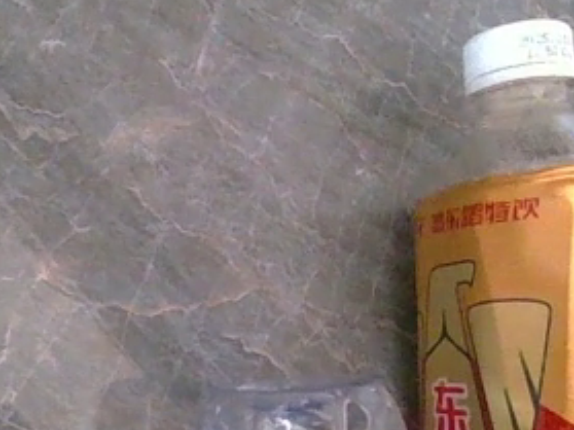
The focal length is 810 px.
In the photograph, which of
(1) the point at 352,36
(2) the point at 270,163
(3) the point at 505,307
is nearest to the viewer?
(3) the point at 505,307

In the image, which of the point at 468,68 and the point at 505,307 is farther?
the point at 468,68

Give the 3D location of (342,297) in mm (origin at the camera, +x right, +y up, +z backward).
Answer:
(16, -25, -242)

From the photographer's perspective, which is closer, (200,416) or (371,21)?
(200,416)

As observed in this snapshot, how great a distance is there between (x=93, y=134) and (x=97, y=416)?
0.236 feet

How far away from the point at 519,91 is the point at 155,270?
0.111m

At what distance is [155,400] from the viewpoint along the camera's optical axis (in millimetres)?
204

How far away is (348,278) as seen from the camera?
24.4cm

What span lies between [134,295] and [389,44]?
0.120m

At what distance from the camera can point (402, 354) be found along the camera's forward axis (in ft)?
0.824

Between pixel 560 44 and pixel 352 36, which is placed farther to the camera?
pixel 352 36

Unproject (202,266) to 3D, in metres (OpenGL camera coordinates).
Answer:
(-0.023, -0.014, -0.218)

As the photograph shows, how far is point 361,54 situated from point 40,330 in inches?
5.21

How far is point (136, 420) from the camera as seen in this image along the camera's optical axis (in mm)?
201

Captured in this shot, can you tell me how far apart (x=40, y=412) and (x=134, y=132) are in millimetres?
76

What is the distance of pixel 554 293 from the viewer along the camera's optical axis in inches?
8.16

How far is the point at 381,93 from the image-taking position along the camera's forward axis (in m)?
0.262

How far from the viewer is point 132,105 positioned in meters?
0.214

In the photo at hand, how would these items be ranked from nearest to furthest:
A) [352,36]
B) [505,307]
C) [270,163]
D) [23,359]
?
[23,359], [505,307], [270,163], [352,36]

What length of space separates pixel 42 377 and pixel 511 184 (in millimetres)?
127

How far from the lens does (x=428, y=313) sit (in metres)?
0.232

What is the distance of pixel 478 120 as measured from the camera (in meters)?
0.246

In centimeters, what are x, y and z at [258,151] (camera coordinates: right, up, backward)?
(-0.9, 1.8, -23.3)
